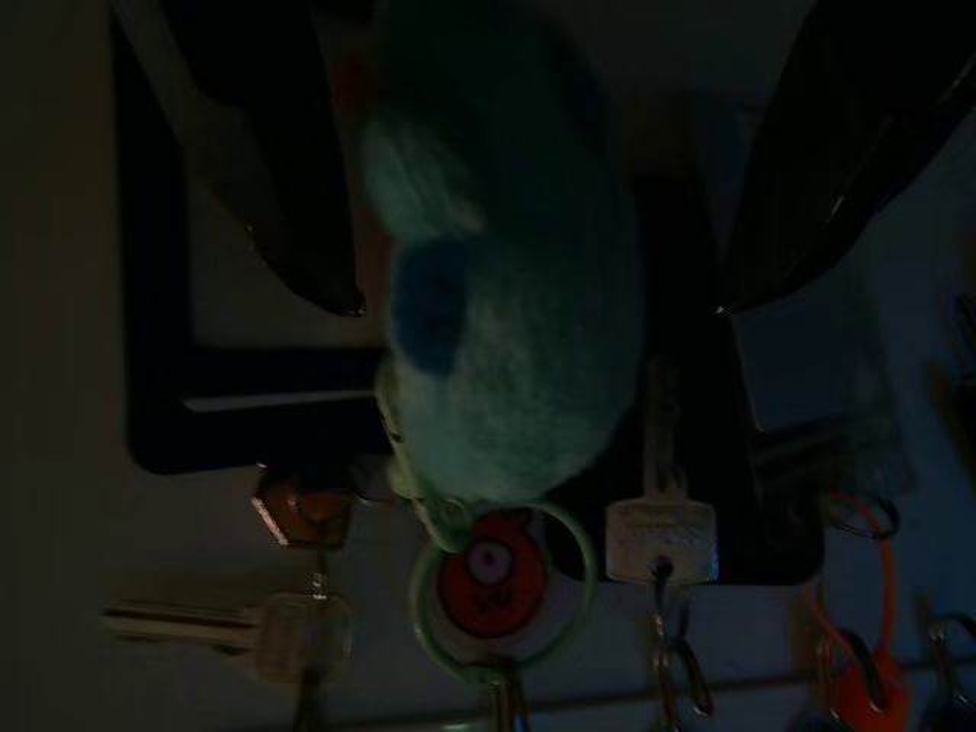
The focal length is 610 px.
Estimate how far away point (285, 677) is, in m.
0.114
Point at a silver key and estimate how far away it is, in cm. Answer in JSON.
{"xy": [659, 526], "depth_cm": 13.2}
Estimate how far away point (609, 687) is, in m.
0.134
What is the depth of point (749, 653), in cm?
14.8
